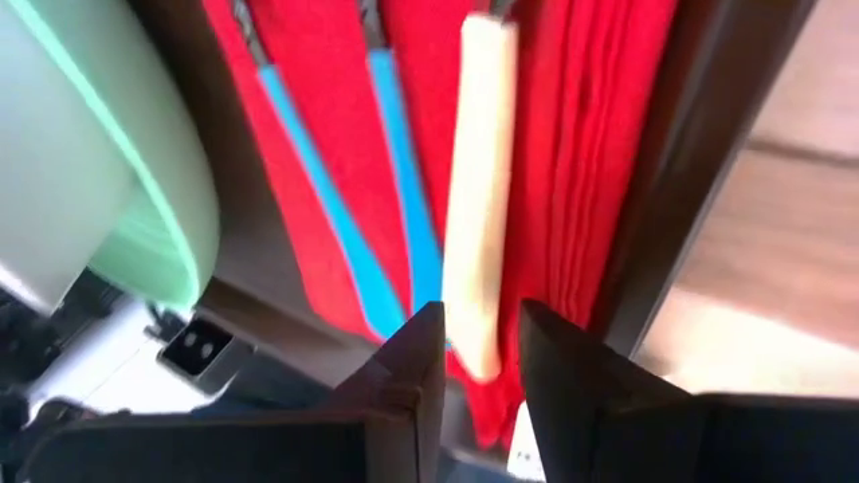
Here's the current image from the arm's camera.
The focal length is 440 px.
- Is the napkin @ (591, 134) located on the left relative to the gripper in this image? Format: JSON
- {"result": false}
